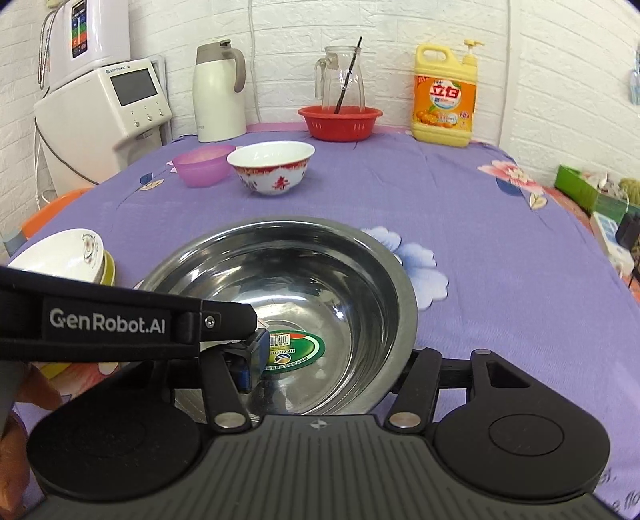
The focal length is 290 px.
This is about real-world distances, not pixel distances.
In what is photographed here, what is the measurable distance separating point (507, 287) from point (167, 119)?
0.904 meters

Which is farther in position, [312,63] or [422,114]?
[312,63]

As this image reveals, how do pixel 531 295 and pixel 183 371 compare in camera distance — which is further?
pixel 531 295

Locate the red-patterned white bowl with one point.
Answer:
[272,166]

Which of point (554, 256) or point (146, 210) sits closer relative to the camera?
point (554, 256)

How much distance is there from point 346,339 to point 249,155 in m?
0.328

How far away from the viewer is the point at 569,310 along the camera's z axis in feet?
0.628

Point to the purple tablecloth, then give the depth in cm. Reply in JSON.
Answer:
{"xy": [460, 192], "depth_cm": 37.8}

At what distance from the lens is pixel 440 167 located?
46.0cm

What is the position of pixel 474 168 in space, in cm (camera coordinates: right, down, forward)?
(26.7, -15.9, 45.0)

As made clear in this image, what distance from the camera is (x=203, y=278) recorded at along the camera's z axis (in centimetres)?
16.0

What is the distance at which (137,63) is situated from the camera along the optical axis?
58.1 centimetres

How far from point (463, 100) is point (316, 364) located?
63.7 cm

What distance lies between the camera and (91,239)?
0.231 metres

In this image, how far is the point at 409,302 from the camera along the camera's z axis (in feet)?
0.395

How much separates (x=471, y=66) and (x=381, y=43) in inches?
8.97

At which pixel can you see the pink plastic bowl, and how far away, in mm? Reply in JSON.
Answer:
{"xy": [202, 164], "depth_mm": 375}

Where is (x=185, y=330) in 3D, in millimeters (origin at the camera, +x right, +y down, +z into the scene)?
(-37, 19, 74)

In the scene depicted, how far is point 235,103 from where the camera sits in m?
0.631

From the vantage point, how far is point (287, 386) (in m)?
0.130
